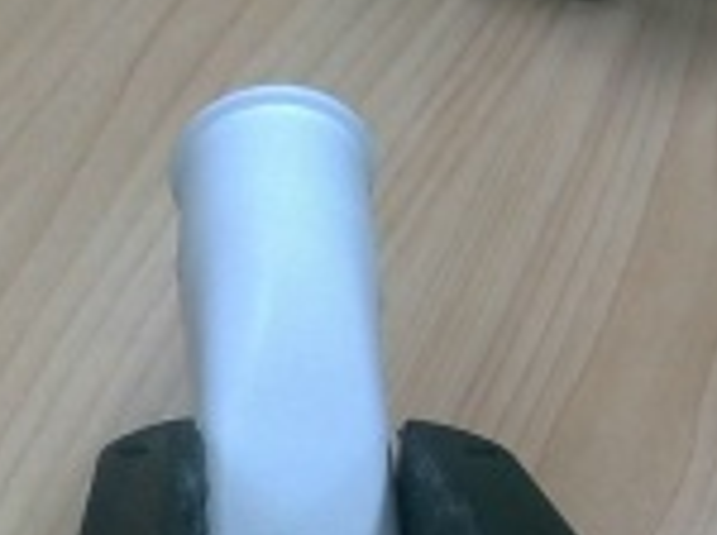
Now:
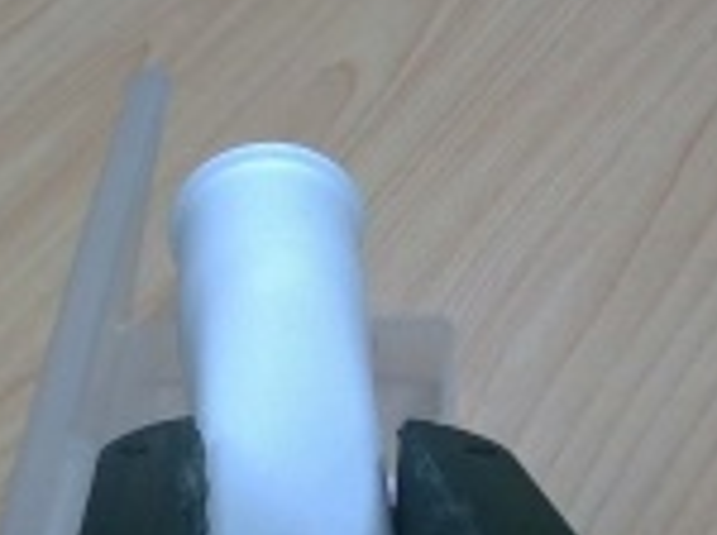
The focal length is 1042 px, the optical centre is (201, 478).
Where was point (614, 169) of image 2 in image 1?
[60, 93]
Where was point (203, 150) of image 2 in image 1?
out of view
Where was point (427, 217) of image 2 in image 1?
out of view
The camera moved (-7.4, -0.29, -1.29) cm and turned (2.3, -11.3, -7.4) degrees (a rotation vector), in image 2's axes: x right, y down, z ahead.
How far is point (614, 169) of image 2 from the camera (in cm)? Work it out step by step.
Match in image 1: (60, 93)
Lens distortion: small
Corrected for the turn = (60, 93) rotated by (-2.3, 11.3, 7.4) degrees = (314, 139)
Shift in x = 314 - 614 = -300 px
Pixels from centre = 314 - 201 = 113 px
Depth = (focal length * move right - pixels from centre * move ahead) / shift = (1042 * (-7.4) - 113 * (-1.29)) / (-300) = (-7710.8 - (-145.77)) / (-300) = -7565.03 / (-300) = 25.2 cm
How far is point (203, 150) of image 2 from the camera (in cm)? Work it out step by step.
Match in image 1: out of view, so can't triangulate
Estimated depth ≈ 28.5 cm
